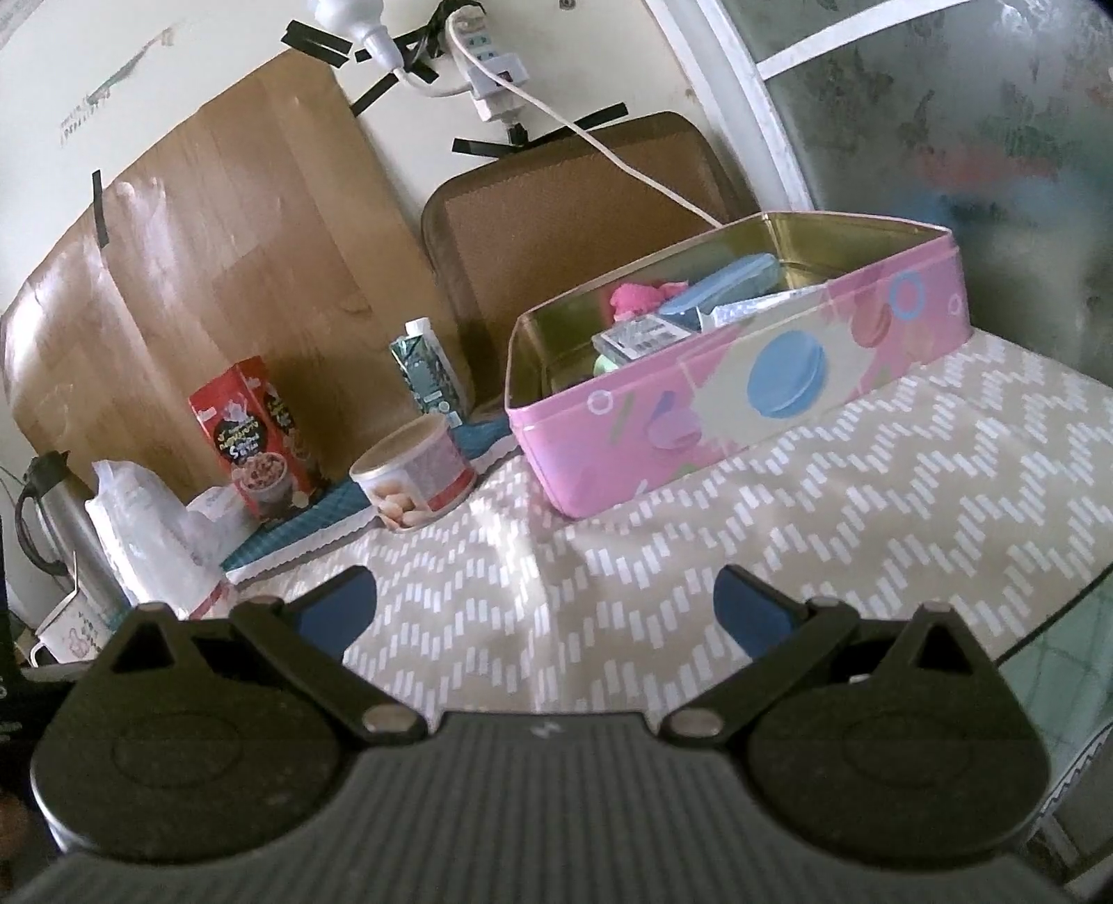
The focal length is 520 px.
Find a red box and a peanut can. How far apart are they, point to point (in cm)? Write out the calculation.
Red box: pixel (253, 437), depth: about 52.4 cm
Peanut can: pixel (414, 473), depth: about 34.9 cm
Offset across the image: about 24.3 cm
Depth offset = 52.4 - 34.9 = 17.5 cm
Straight-line distance = sqrt(offset across the image^2 + depth offset^2) = sqrt(24.3^2 + 17.5^2) = 29.9 cm
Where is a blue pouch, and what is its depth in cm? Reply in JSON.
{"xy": [723, 281], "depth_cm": 43.1}
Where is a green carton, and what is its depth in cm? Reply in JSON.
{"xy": [428, 375], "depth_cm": 56.5}
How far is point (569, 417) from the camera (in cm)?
25.7
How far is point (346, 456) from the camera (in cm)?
65.7
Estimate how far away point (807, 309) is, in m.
0.233
